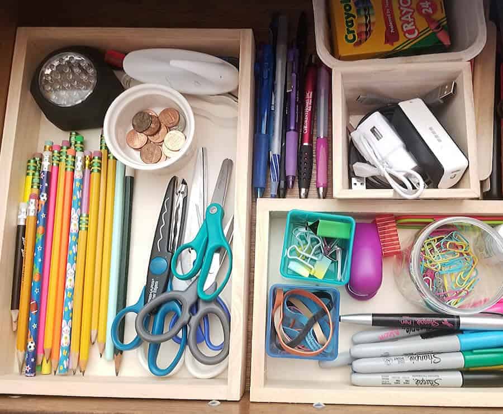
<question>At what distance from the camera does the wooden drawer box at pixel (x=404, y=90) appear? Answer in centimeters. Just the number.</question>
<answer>64.5</answer>
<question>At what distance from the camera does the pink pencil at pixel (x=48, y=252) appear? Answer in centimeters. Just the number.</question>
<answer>64.5</answer>
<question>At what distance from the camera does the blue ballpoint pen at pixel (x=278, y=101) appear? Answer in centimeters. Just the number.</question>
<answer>65.9</answer>
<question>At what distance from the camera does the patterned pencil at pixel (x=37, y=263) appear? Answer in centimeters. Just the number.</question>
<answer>64.2</answer>
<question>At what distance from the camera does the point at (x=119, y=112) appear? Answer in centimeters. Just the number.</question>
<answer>64.7</answer>
